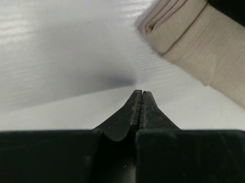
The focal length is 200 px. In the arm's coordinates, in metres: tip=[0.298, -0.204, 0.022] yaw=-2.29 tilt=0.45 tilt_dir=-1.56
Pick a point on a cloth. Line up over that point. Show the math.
Cloth: pixel (230, 54)
Going straight down, the gripper lands at: (137, 83)
Offset right in the image ≈ 0.084 m
Offset up in the image ≈ 0.012 m
Image right, in the arm's axes = (cos(yaw), sin(yaw)) = (cos(-2.29), sin(-2.29)) = (-0.659, -0.752)
Image up, in the arm's axes = (-sin(yaw), cos(yaw)) = (0.752, -0.659)
Move = offset right * image right + offset up * image up = 0.084 * (-0.659, -0.752) + 0.012 * (0.752, -0.659) = (-0.046, -0.071) m
Goal = tip + move = (0.298, -0.204) + (-0.046, -0.071) = (0.252, -0.275) m
Distance to move = sqrt((-0.046)^2 + (-0.071)^2) = 0.085 m
Already lined up (within 0.02 m)? 0.085 >= 0.02, so no
